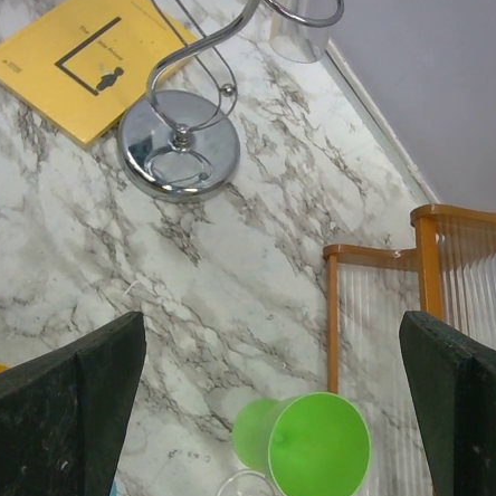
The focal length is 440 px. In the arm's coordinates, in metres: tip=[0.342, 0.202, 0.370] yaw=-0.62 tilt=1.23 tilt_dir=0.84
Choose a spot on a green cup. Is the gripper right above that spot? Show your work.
Green cup: at (307, 441)
Where the gripper would land: (177, 385)
Error right in the picture ≈ 0.118 m
Error up in the picture ≈ -0.055 m
Picture right, in the arm's axes = (cos(yaw), sin(yaw)) = (cos(-0.62), sin(-0.62)) = (0.814, -0.581)
Picture up, in the arm's axes = (-sin(yaw), cos(yaw)) = (0.581, 0.814)
Move = error right × picture right + error up × picture up = 0.118 × (0.814, -0.581) + (-0.055) × (0.581, 0.814) = (0.064, -0.113) m
Goal = tip + move = (0.342, 0.202) + (0.064, -0.113) = (0.406, 0.089) m
Length of the move = √(0.064² + (-0.113)²) = 0.130 m
Lined up (within 0.02 m)? 0.130 ≥ 0.02, so no
